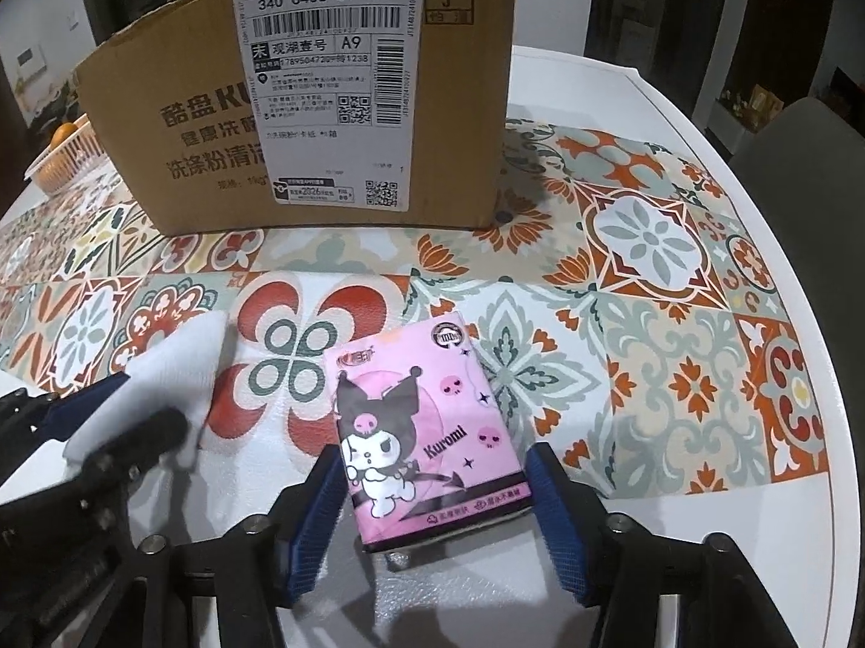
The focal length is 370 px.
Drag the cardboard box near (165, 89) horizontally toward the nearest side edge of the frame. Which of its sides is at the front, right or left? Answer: Left.
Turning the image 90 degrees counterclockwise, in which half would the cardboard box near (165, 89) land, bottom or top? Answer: Bottom.
